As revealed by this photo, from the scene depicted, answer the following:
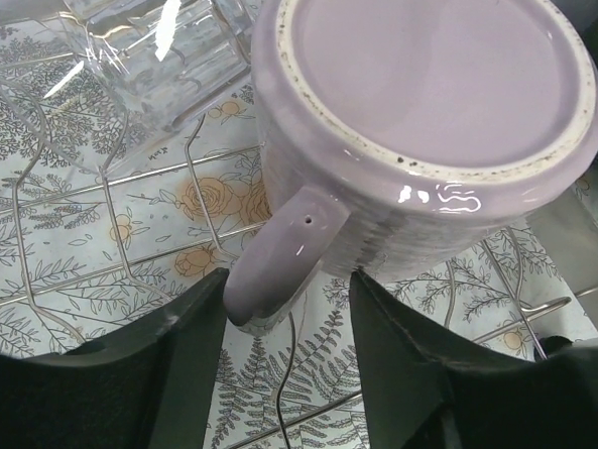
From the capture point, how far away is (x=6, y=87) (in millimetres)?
245

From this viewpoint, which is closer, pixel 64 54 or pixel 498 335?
pixel 498 335

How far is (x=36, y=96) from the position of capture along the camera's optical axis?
244 millimetres

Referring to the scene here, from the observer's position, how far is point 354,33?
10.7 centimetres

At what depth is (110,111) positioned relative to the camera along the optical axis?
247mm

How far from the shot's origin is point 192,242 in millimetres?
218

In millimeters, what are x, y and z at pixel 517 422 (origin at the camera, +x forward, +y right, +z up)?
(37, 21, -19)

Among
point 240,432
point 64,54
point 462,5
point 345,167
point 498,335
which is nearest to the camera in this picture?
point 345,167

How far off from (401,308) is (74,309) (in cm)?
17.1

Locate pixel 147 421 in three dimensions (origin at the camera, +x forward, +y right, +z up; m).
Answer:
(0.066, -0.026, -0.034)

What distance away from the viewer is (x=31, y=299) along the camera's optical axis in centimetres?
19.6

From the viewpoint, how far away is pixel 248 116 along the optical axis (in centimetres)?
25.8

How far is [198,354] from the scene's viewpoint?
9.7 cm

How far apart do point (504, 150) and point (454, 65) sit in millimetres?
28

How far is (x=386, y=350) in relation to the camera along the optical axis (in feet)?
0.251

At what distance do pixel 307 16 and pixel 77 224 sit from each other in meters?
0.175

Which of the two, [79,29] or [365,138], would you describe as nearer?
[365,138]

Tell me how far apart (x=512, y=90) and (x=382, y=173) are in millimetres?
45

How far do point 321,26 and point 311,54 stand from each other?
0.036ft

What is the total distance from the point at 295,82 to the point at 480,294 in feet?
0.602

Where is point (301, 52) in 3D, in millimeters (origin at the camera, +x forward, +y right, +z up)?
(101, 0, 44)

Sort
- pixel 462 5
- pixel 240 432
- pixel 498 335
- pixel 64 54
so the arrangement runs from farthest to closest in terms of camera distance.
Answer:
pixel 64 54 → pixel 498 335 → pixel 240 432 → pixel 462 5

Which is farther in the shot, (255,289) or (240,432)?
(240,432)
